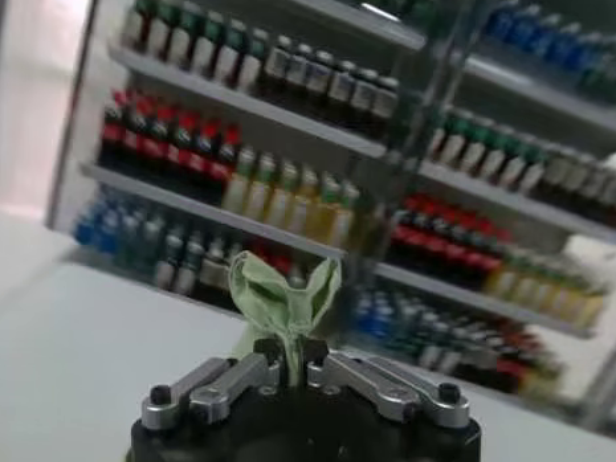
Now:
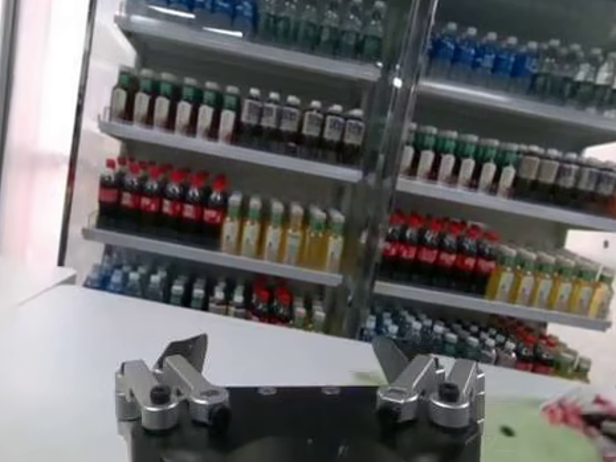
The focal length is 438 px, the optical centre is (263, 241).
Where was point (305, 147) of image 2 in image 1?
[329, 111]
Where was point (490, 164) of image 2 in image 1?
[518, 161]
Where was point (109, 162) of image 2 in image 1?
[114, 93]
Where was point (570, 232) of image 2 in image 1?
[575, 238]
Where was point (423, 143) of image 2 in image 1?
[455, 127]
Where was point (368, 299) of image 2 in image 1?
[366, 278]
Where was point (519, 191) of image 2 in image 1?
[541, 193]
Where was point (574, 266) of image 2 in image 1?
[575, 276]
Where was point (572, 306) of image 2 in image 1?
[564, 313]
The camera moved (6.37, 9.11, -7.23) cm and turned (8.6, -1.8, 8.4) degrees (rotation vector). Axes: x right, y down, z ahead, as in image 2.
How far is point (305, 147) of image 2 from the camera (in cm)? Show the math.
Same point in image 1: (329, 111)
Lens distortion: small
Corrected for the turn = (329, 111) rotated by (-8.6, 1.8, -8.4) degrees = (326, 170)
Parallax in y = 170 − 147 = 23 px
Pixels from centre = 170 − 241 = -71 px
Depth = (focal length × move down − pixels from centre × move ahead) ÷ parallax = (438 × 9.11 − (-71) × (-7.23)) ÷ 23 = (3990.18 − 513.33) ÷ 23 = 3476.85 ÷ 23 = 151.2 cm
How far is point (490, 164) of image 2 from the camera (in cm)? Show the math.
Same point in image 1: (518, 161)
Lens distortion: small
Corrected for the turn = (518, 161) rotated by (-8.6, 1.8, -8.4) degrees = (521, 190)
Parallax in x = 521 − 490 = 31 px
Pixels from centre = 521 − 263 = 258 px
Depth = (focal length × move right − pixels from centre × move ahead) ÷ parallax = (438 × 6.37 − 258 × (-7.23)) ÷ 31 = (2790.06 − (-1865.34)) ÷ 31 = 4655.4 ÷ 31 = 150.2 cm
